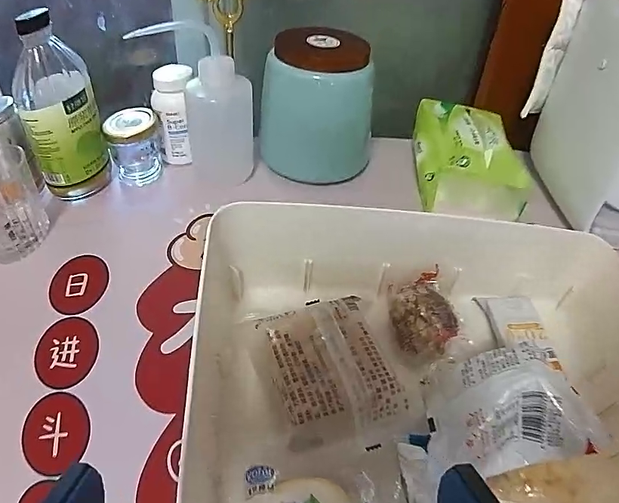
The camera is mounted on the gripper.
The point at 102,212 — depth? Round it. 42cm
So how far away from us is the point at 614,148 in this picture? Round it. 36cm
In this image, is the point at 301,283 over 20cm away from the camera? Yes or no? yes
Depth to the point at 420,441, please. Round it. 26cm
Please tell me the depth of the point at 152,332 as seen from the camera. Round it. 33cm
What's the distance from my viewpoint to the point at 305,438? Round it. 25cm
Estimate how far from the lens the point at 431,227 is. Round it. 32cm
